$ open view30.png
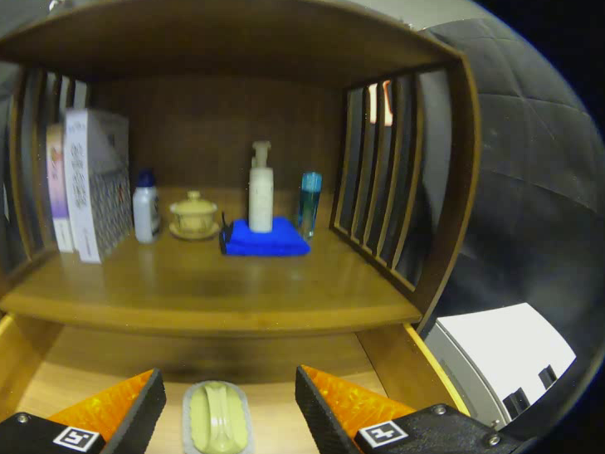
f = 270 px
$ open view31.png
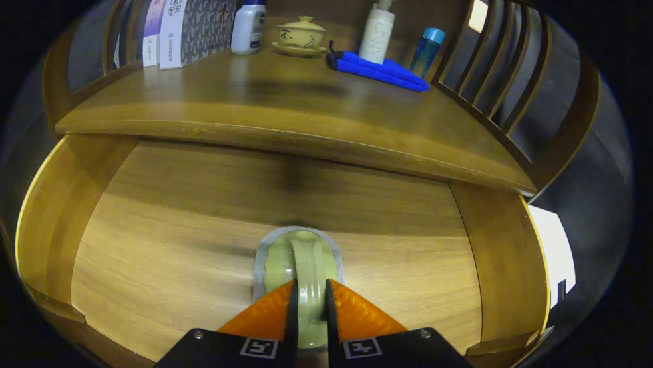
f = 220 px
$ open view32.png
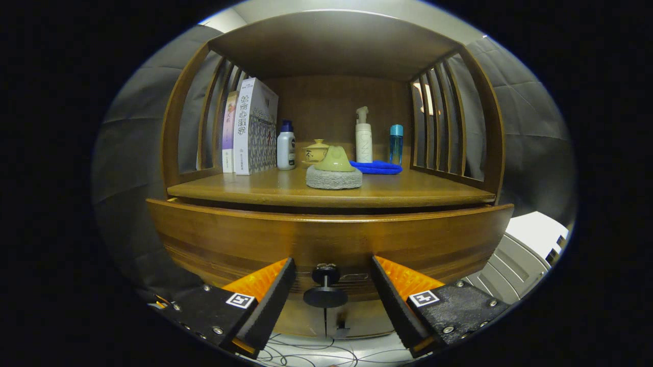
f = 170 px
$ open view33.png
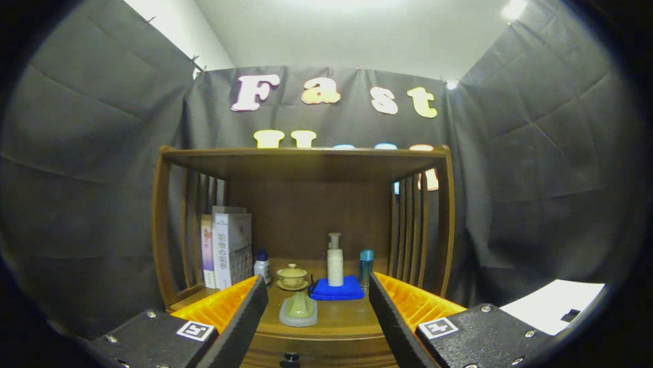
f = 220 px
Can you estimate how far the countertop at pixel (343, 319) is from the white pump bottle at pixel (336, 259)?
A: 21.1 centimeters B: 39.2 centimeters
A: 21.1 centimeters
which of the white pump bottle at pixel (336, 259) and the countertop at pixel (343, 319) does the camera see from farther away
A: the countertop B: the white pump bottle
B: the white pump bottle
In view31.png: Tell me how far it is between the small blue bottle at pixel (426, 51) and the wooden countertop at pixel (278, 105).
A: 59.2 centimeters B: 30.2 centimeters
B: 30.2 centimeters
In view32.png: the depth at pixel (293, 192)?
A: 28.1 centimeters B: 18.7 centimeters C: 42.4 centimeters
B: 18.7 centimeters
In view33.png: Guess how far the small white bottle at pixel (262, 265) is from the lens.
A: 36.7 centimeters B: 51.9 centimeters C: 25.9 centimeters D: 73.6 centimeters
B: 51.9 centimeters
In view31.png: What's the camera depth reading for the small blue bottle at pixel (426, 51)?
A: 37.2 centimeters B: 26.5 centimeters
B: 26.5 centimeters
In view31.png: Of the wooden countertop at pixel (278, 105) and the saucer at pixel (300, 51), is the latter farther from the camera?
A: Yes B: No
A: Yes
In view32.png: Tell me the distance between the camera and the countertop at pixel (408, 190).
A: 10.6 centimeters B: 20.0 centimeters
B: 20.0 centimeters
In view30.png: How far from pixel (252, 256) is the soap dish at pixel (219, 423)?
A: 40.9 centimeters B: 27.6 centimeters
B: 27.6 centimeters
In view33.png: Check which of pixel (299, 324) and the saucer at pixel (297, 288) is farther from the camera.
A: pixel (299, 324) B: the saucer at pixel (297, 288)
B: the saucer at pixel (297, 288)
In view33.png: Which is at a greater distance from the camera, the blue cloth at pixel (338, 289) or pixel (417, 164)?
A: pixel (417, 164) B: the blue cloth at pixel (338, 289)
B: the blue cloth at pixel (338, 289)
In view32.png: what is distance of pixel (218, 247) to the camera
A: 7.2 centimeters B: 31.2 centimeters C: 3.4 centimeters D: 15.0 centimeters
D: 15.0 centimeters
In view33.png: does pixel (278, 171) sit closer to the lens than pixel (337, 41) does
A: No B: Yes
B: Yes
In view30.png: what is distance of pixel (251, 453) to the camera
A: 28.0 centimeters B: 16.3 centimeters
B: 16.3 centimeters
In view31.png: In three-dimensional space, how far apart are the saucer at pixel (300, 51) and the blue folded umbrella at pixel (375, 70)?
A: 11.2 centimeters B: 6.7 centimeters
A: 11.2 centimeters
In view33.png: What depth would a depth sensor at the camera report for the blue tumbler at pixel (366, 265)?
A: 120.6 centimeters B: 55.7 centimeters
B: 55.7 centimeters
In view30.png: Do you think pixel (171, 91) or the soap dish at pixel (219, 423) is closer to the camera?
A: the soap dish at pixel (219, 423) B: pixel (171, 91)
A: the soap dish at pixel (219, 423)
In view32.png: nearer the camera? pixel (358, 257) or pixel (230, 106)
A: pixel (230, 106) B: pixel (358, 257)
B: pixel (358, 257)
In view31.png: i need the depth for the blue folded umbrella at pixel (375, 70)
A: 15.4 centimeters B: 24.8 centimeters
B: 24.8 centimeters
